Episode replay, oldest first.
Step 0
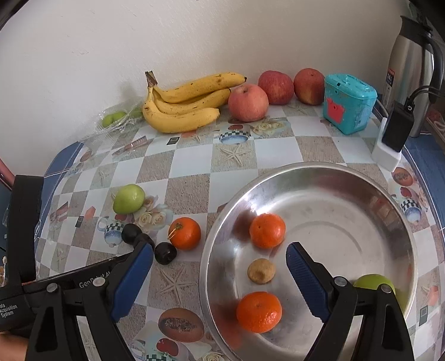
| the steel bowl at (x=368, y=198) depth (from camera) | 167 mm |
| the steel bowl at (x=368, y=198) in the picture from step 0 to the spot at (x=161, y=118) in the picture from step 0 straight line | 369 mm |
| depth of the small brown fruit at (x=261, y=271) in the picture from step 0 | 150 mm |
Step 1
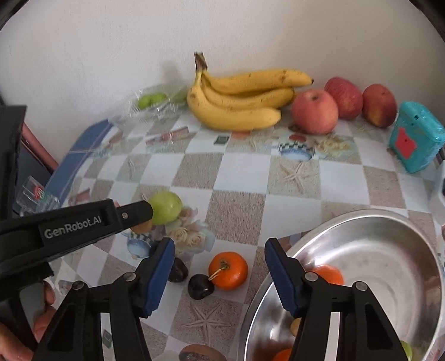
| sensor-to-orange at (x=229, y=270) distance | 143 mm |
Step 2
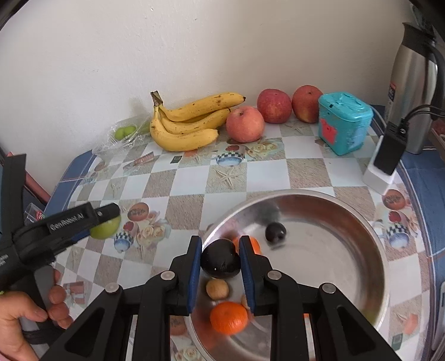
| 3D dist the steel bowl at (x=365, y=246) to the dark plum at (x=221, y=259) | 180 mm |
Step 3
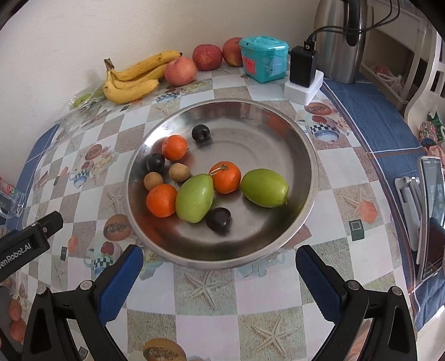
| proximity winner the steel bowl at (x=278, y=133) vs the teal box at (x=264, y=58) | The steel bowl |
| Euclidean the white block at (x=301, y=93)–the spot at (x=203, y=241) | 281 mm |
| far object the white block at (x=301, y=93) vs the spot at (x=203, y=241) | The white block at (x=301, y=93) |
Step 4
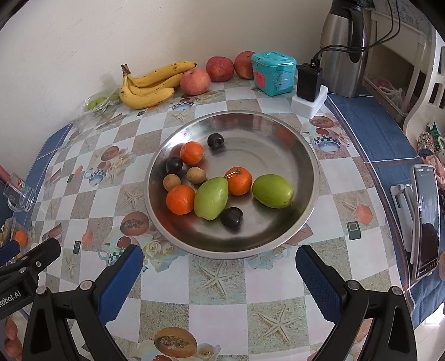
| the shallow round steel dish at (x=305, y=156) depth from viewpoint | 232 mm |
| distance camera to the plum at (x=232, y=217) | 211 mm |
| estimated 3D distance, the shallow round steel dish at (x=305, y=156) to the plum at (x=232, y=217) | 131 mm |
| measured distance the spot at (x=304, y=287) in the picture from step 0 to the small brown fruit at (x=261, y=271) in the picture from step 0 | 75 mm |
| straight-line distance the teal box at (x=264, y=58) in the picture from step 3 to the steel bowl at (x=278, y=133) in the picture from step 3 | 171 mm |
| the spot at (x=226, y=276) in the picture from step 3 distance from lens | 170 mm |
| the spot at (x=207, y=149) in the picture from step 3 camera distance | 260 mm |
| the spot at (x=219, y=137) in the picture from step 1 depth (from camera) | 294 mm |
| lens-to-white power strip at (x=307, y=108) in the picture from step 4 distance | 303 mm |
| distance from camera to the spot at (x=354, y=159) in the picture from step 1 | 206 mm |
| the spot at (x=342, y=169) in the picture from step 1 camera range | 203 mm |
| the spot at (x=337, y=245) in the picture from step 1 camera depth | 145 mm |
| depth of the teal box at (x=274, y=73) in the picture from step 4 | 316 mm |
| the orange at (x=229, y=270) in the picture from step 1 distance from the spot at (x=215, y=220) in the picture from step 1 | 74 mm |
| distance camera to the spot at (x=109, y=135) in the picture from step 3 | 328 mm |
